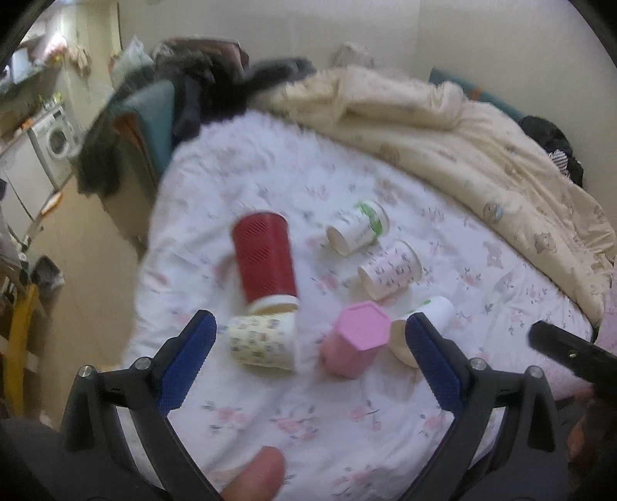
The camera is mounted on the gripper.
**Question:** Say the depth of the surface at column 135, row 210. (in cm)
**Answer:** Somewhere near 72.5 centimeters.

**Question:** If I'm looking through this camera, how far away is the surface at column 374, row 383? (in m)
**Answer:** Somewhere near 0.242 meters.

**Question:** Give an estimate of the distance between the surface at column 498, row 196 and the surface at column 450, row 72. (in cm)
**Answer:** About 135.6 centimeters.

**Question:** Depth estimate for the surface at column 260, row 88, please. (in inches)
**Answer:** The surface at column 260, row 88 sits about 30.1 inches away.

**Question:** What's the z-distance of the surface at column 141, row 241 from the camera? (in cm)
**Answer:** Depth: 90.3 centimeters.

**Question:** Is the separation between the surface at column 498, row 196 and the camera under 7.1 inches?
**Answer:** nope

